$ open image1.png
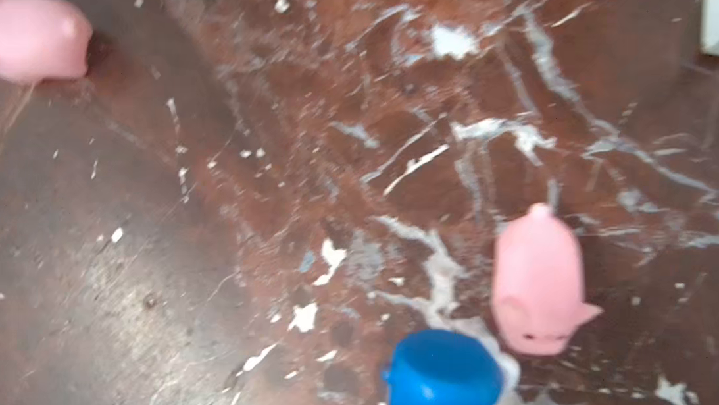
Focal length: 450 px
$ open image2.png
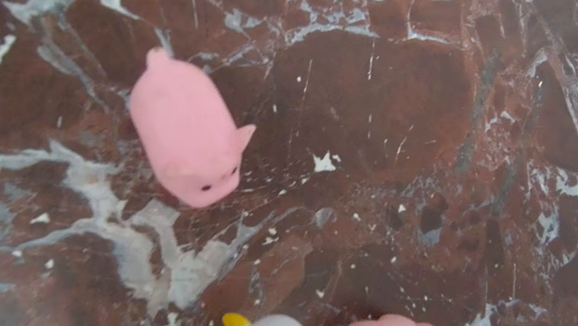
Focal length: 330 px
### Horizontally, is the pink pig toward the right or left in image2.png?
Left.

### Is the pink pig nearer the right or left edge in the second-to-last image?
Right.

